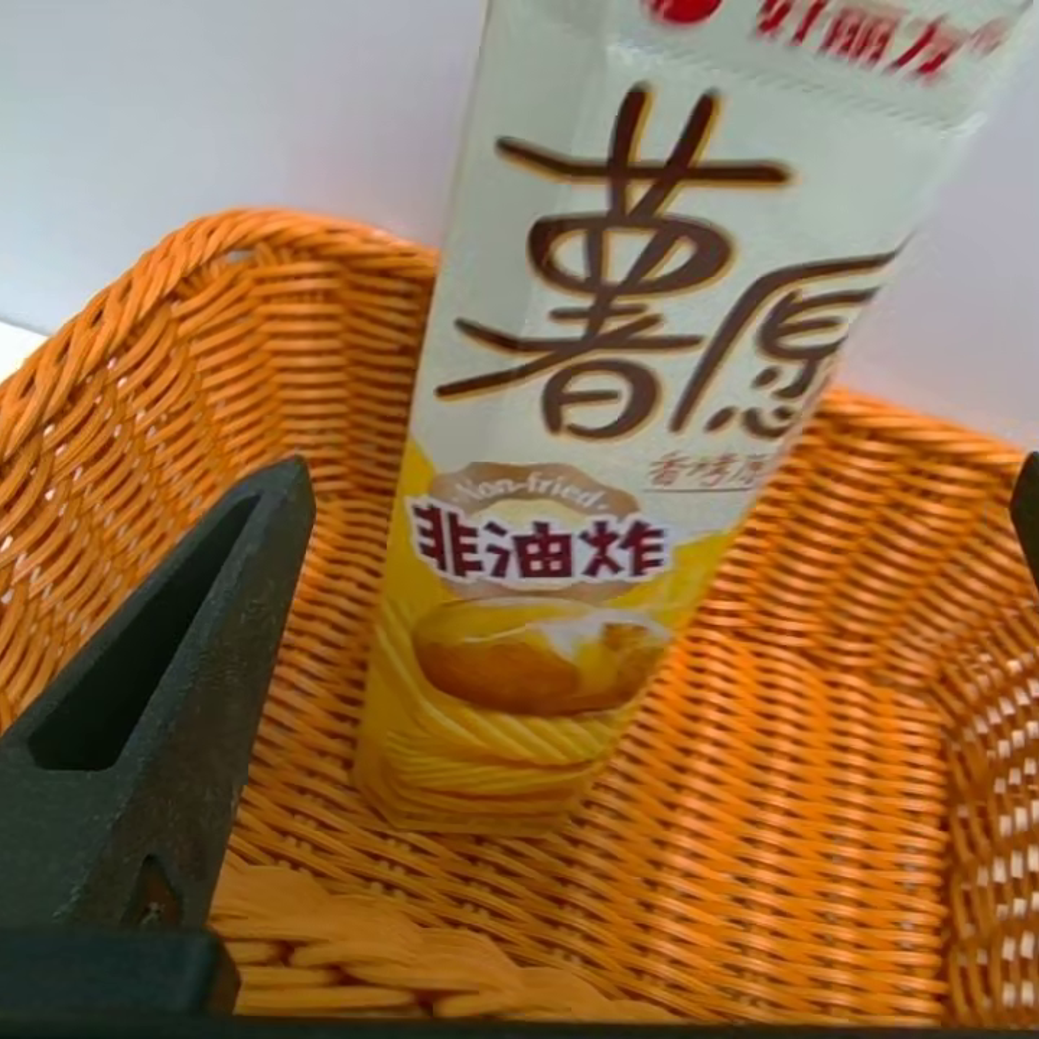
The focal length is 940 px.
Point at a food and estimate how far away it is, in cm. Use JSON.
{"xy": [716, 139], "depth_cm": 9.8}
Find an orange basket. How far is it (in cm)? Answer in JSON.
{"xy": [837, 856], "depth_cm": 26.0}
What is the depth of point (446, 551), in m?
0.154
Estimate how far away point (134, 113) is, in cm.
26.8
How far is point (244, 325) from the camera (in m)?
0.267
